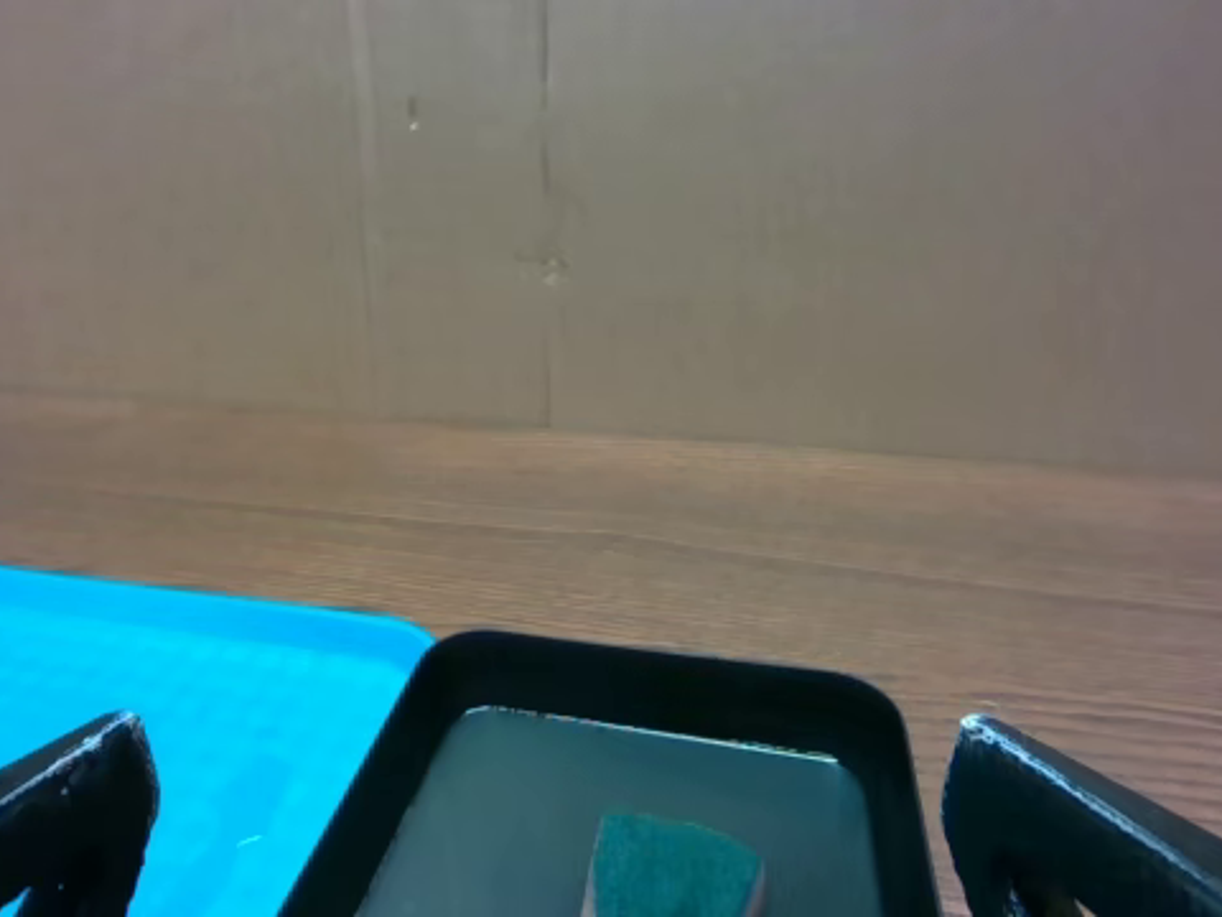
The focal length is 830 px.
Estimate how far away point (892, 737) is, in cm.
29.9
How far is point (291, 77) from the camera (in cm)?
59.6
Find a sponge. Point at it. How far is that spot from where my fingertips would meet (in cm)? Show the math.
Where the fingertips would meet: at (543, 758), depth ≈ 9.5 cm
Sponge: at (673, 869), depth ≈ 25.5 cm
Ahead = object depth - fingertip depth = 25.5 - 9.5 = 16.0 cm
Right of the fingertips ≈ 4.0 cm
Down from the fingertips ≈ 9.4 cm
Distance = √(ahead² + right² + down²) = √(16.0² + 4.0² + 9.4²) = 19.0 cm
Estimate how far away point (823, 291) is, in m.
0.57
